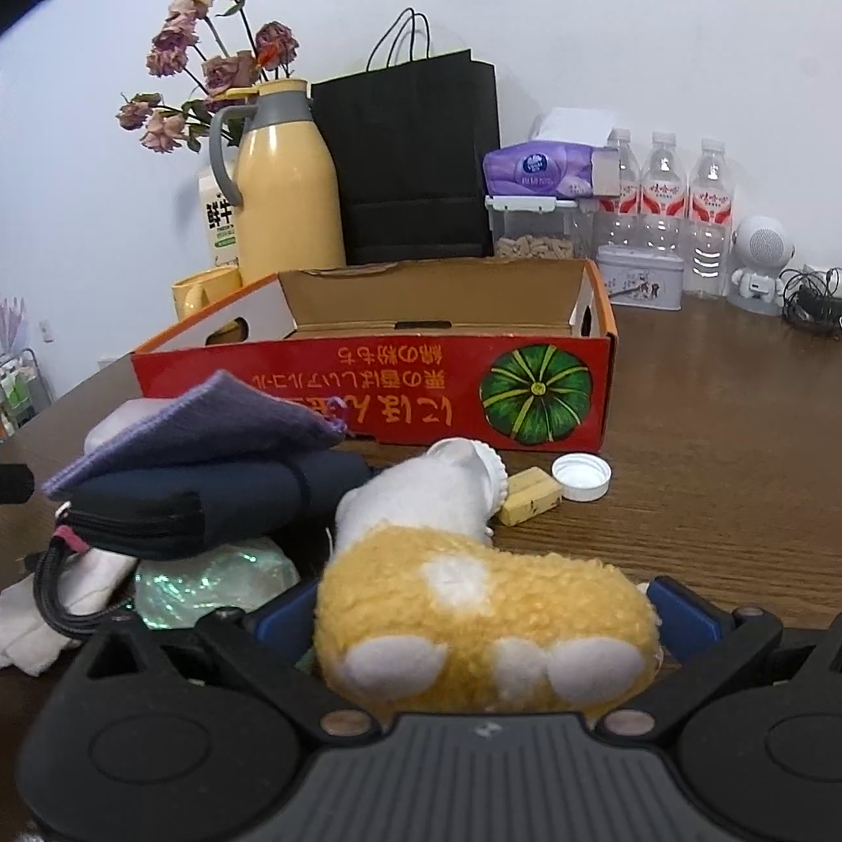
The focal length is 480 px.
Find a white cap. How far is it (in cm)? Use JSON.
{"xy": [581, 477], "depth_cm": 23.4}
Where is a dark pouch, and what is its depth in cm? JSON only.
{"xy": [217, 496], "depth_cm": 12.4}
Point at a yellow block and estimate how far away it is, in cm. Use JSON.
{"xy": [530, 496], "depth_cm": 22.1}
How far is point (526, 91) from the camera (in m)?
0.513
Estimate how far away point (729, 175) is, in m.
0.482
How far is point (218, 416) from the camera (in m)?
0.133
